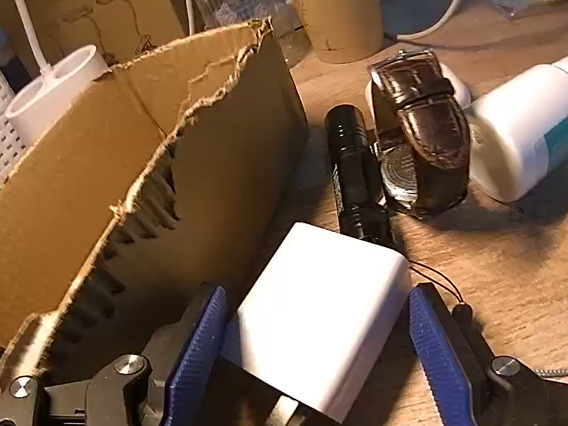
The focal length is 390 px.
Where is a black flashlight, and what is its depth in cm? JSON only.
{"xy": [357, 180], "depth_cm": 16.4}
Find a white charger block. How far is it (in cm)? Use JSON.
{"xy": [323, 318], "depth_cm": 11.3}
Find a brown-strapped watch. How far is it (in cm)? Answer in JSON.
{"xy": [423, 136], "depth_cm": 11.6}
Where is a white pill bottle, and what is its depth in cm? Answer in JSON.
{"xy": [536, 129], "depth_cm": 12.7}
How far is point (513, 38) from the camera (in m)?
0.237
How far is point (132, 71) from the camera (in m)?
0.208
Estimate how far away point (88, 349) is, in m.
0.081
